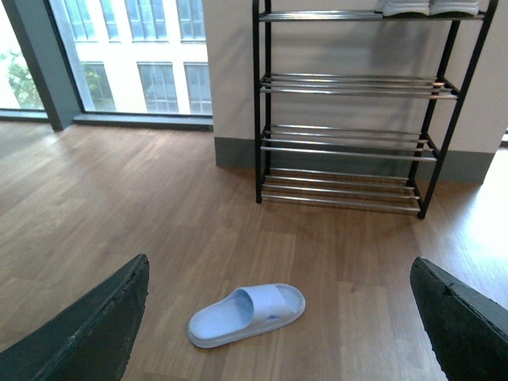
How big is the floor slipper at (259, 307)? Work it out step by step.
True size ≈ 25.0 cm
Edges: (188, 328), (302, 295)
Apparent size = sqrt((302 - 188)^2 + (328 - 295)^2) = 119 px
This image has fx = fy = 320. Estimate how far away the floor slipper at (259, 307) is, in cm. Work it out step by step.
Distance from the camera = focal length * true size / apparent size = 320 * 25.0 / 119 = 67.2 cm
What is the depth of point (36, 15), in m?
1.45
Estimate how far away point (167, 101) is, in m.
1.75
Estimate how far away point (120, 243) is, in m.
0.87
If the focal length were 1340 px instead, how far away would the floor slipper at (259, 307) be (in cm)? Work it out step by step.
Distance from the camera = focal length * true size / apparent size = 1340 * 25.0 / 119 = 281.5 cm
